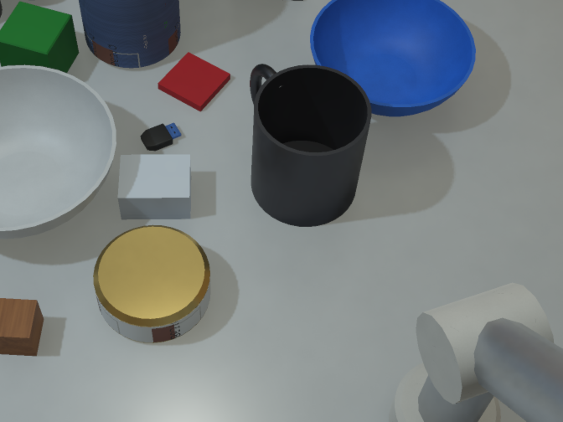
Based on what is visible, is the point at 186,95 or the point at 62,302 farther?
the point at 186,95

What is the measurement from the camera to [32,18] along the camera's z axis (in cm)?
78.2

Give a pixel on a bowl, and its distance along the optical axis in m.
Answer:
[10, 151], 0.759 m

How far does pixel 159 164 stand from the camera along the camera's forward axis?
2.386ft

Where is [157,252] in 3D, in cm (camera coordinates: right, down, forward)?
(-9.1, 3.1, 67.7)

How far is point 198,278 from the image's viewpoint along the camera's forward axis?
66.7 centimetres

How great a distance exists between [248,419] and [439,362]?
0.17 metres

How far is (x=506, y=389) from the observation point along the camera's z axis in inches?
18.85

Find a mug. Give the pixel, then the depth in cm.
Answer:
(307, 125), 76.4 cm

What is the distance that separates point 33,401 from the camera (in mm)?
646

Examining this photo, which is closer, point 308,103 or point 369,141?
point 308,103

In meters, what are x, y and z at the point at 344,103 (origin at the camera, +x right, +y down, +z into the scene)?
(0.050, -0.084, 0.724)

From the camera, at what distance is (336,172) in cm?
68.3

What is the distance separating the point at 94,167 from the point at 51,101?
0.235 ft

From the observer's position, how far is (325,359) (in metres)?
0.68

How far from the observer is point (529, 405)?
458 mm

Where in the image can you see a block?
[155, 187]

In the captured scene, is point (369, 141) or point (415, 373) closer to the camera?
point (415, 373)

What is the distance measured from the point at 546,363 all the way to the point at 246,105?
41.5cm

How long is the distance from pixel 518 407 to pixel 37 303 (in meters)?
0.35
